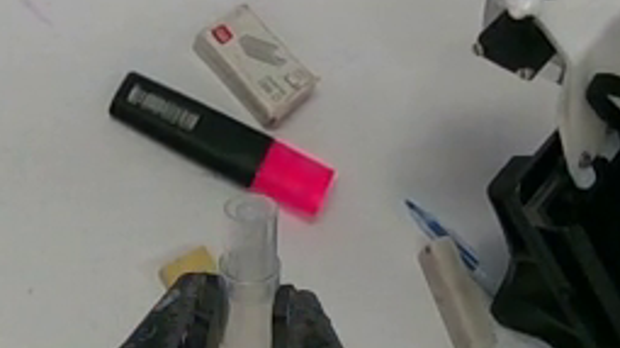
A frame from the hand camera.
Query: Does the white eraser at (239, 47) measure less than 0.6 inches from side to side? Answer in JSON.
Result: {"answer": false}
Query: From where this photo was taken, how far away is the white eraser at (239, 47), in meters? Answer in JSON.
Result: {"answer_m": 0.446}
